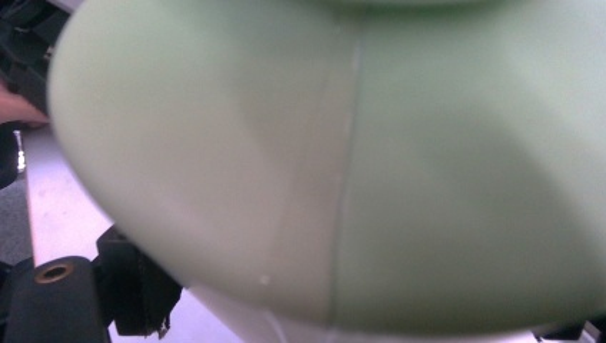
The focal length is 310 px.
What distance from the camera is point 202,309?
0.21 meters

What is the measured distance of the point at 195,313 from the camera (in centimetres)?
20.8

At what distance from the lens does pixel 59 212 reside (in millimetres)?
247

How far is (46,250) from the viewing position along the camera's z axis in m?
0.23

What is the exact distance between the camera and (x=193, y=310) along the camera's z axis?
0.21m

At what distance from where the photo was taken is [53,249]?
0.758 feet

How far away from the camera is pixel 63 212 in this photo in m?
0.25
